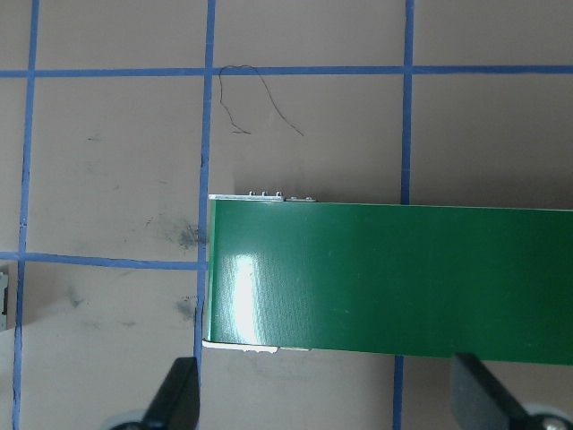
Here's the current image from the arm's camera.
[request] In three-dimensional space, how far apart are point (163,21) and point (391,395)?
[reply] 53.7 cm
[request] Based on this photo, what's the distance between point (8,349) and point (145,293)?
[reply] 20.4 cm
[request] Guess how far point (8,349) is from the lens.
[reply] 53.9 cm
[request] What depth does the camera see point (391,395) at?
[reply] 48.2 cm
